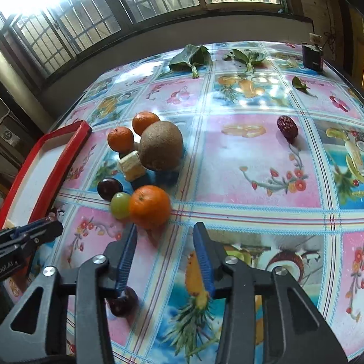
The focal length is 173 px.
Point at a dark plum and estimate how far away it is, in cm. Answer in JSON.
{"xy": [109, 188], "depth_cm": 17.5}
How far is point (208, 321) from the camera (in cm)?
9.4
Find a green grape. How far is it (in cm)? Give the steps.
Pixel: (121, 204)
Opposite edges: (119, 220), (120, 192)
Apparent size = sqrt((120 - 119)^2 + (220 - 192)^2) = 28 px
True size: about 2.8 cm
Depth = focal length * true size / apparent size = 173 * 2.8 / 28 = 17.3 cm
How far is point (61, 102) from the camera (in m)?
1.508
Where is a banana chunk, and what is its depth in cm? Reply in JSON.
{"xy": [131, 165], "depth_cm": 17.7}
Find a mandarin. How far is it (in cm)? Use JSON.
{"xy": [149, 207], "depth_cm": 13.3}
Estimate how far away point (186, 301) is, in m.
0.109
